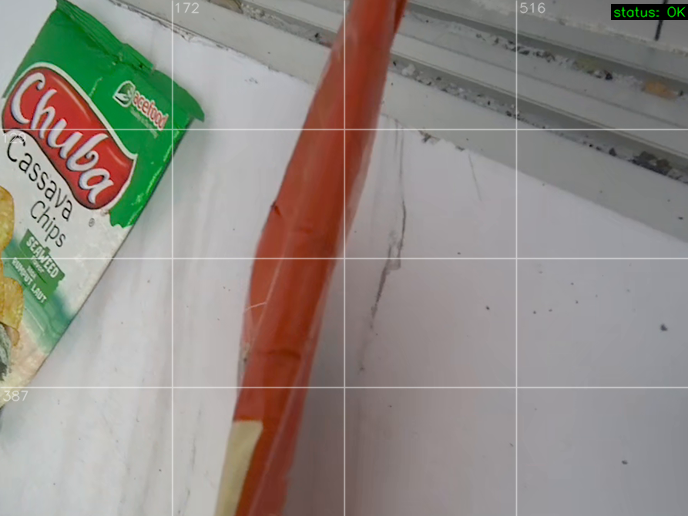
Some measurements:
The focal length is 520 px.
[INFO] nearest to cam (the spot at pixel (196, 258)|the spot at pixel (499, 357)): The spot at pixel (499, 357).
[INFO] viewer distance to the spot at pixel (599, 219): 24.5 cm.
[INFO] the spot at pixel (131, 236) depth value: 33.3 cm.
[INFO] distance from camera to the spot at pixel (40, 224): 34.5 cm.
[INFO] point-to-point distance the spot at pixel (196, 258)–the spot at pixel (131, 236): 6.0 cm.
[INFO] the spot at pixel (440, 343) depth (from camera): 25.2 cm.
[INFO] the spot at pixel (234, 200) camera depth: 30.9 cm.
